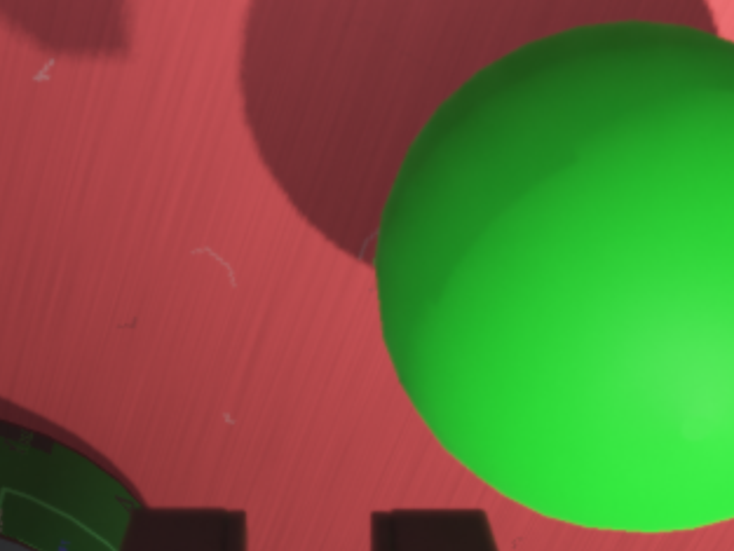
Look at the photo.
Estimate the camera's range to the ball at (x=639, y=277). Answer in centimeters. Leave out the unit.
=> 14.4
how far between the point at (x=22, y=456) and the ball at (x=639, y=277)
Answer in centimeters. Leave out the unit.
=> 11.5
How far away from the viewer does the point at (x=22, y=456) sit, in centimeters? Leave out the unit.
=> 21.4
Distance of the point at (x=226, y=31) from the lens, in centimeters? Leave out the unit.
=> 19.1
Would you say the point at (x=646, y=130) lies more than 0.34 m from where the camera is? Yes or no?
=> No
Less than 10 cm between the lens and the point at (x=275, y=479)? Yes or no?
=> No
